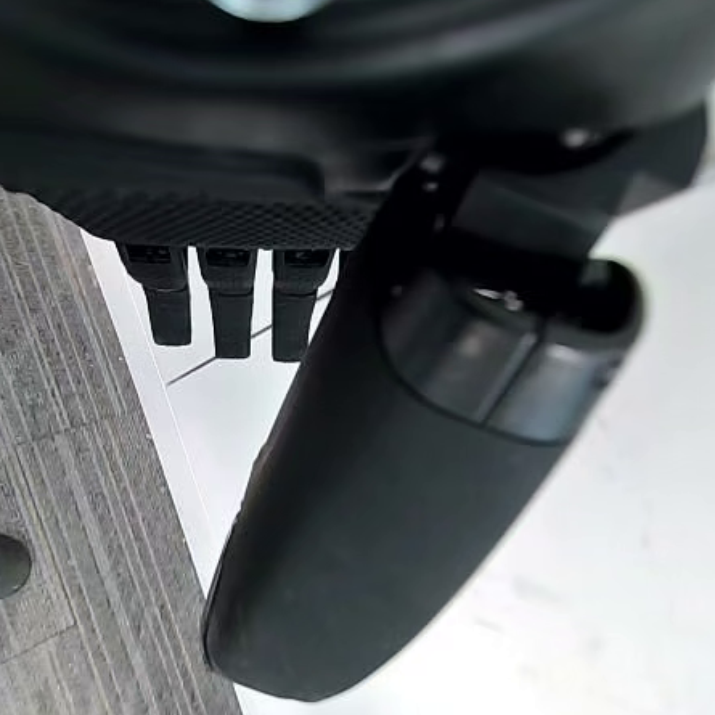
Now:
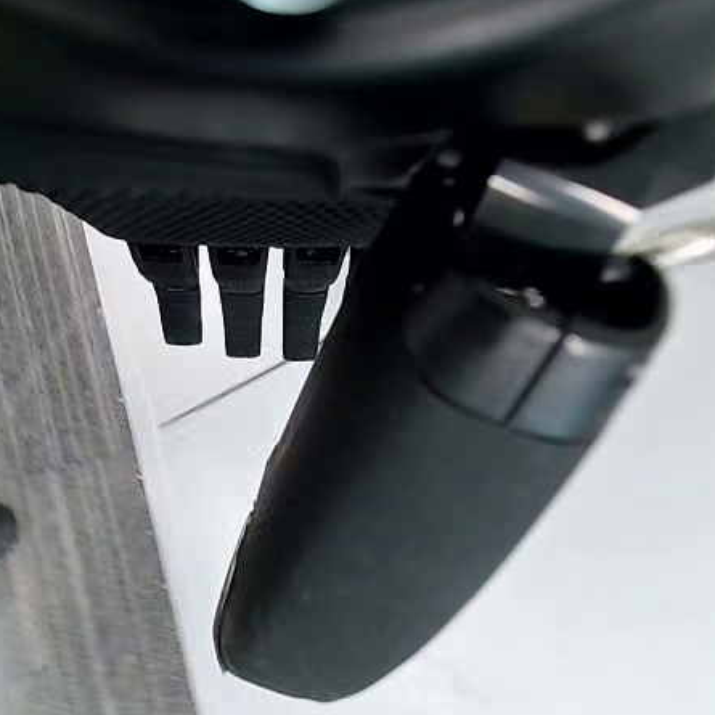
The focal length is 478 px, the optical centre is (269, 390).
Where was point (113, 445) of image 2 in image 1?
[118, 407]
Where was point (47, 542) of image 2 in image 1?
[63, 506]
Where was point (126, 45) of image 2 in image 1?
on the gripper
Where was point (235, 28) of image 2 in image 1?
on the gripper
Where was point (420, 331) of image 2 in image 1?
on the gripper
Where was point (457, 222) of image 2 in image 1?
on the gripper
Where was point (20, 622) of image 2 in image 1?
[46, 585]
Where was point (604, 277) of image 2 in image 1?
on the gripper
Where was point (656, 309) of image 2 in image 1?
on the gripper
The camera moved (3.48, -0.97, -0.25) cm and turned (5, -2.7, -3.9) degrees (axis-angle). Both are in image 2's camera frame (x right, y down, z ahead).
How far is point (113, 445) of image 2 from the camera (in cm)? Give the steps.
In image 1: (118, 407)
Lens distortion: small
With the camera's turn undone = (118, 407) rotated by (-5, 2.7, 3.9) degrees = (139, 439)
Shift in x = 139 - 113 = 26 px
Pixels from centre = 139 - 269 = -130 px
Depth = (focal length * move right - pixels from centre * move ahead) / shift = (478 * 3.48 - (-130) * (-0.25)) / 26 = (1663.44 - 32.5) / 26 = 1630.94 / 26 = 62.7 cm
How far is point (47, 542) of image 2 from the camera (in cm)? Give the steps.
In image 1: (63, 506)
Lens distortion: small
With the camera's turn undone = (63, 506) rotated by (-5, 2.7, 3.9) degrees = (76, 535)
Shift in x = 76 - 47 = 29 px
Pixels from centre = 76 - 269 = -193 px
Depth = (focal length * move right - pixels from centre * move ahead) / shift = (478 * 3.48 - (-193) * (-0.25)) / 29 = (1663.44 - 48.25) / 29 = 1615.19 / 29 = 55.7 cm
